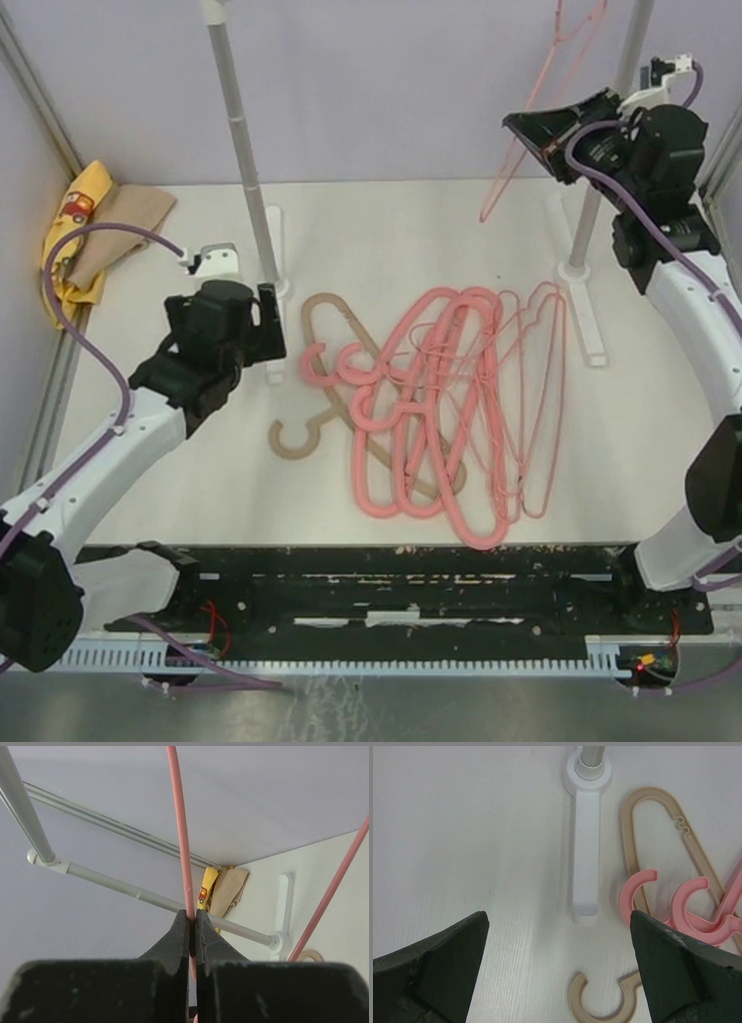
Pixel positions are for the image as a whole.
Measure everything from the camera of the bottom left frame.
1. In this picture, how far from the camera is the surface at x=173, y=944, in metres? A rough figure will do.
0.09 m.
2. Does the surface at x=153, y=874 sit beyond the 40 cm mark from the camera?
yep
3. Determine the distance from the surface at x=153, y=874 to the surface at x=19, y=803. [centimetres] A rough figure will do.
About 68 cm.
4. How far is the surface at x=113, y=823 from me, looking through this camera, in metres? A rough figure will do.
It's roughly 0.86 m from the lens.
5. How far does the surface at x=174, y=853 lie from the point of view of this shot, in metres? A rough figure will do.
Looks like 0.94 m.
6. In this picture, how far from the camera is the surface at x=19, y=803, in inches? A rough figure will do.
Roughly 9 in.
